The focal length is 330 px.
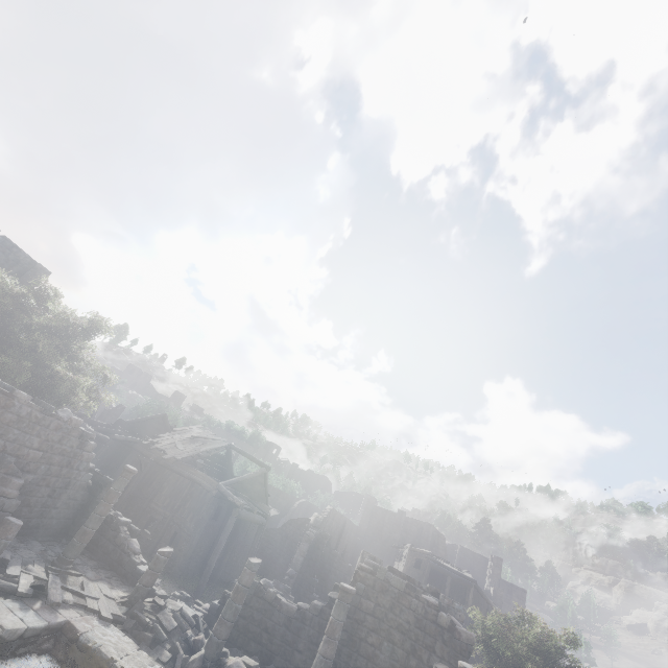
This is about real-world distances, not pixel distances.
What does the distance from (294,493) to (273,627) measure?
61790 mm

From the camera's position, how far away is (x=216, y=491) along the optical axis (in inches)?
920

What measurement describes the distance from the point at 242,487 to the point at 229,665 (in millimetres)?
16277

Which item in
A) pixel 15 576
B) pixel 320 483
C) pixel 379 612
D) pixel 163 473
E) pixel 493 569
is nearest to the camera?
pixel 15 576

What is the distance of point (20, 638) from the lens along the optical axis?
26.9 ft

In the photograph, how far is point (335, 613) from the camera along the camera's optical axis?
37.0 feet

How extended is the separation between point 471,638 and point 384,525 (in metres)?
43.2

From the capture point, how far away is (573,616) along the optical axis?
67250 millimetres

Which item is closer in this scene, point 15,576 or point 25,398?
point 15,576

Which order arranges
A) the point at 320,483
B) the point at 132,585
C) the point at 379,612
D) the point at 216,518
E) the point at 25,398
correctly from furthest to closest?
1. the point at 320,483
2. the point at 216,518
3. the point at 132,585
4. the point at 379,612
5. the point at 25,398

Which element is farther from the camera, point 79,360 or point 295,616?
point 79,360

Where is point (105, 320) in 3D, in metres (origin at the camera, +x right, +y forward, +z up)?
(-18.65, 27.31, 1.07)

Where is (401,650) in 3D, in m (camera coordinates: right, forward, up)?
(2.53, 12.55, -11.91)

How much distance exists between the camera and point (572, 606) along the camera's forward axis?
2689 inches

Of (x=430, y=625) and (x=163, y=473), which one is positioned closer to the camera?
(x=430, y=625)

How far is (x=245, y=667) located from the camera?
1073 centimetres

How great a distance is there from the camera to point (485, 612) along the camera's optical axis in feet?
114

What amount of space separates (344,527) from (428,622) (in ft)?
110

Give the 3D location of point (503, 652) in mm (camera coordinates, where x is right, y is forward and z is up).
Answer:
(10807, 21281, -20317)

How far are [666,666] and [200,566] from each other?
115 meters

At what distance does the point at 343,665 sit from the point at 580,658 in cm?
6959

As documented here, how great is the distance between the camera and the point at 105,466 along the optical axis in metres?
25.8

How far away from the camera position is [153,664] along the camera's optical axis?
31.1 ft
